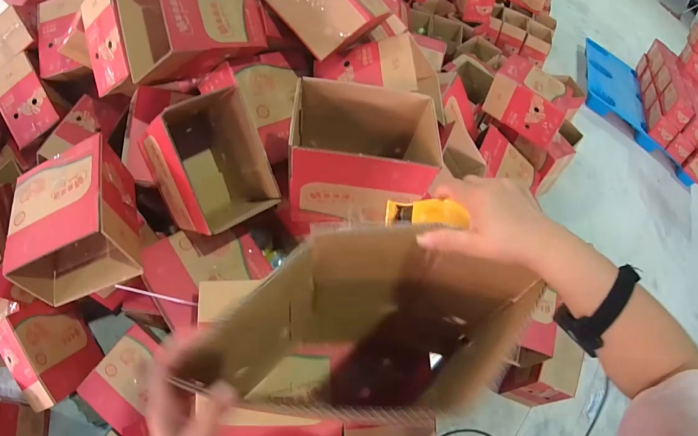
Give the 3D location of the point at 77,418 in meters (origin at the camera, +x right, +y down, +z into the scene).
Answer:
(-0.869, 0.661, 0.889)

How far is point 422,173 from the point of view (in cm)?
67.3

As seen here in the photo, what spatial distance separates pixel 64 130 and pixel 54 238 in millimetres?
610

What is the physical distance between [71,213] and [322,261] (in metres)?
0.527

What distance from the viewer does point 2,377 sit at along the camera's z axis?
88.5 centimetres

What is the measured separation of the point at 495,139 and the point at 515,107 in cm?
14.4

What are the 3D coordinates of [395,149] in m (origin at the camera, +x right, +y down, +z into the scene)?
(0.113, -0.163, 0.902)

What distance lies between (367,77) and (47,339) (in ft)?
3.675

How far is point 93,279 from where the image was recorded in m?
0.709

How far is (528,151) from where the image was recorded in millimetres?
1396

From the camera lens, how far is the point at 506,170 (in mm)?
1315

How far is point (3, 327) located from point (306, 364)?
882 mm

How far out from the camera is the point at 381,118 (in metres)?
0.794

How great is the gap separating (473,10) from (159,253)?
2192 millimetres

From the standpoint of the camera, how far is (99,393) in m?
0.771

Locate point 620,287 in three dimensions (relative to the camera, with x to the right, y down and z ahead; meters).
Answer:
(0.247, 0.056, 0.276)

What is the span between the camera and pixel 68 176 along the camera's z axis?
2.069 feet

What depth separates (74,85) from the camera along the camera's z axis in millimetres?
988
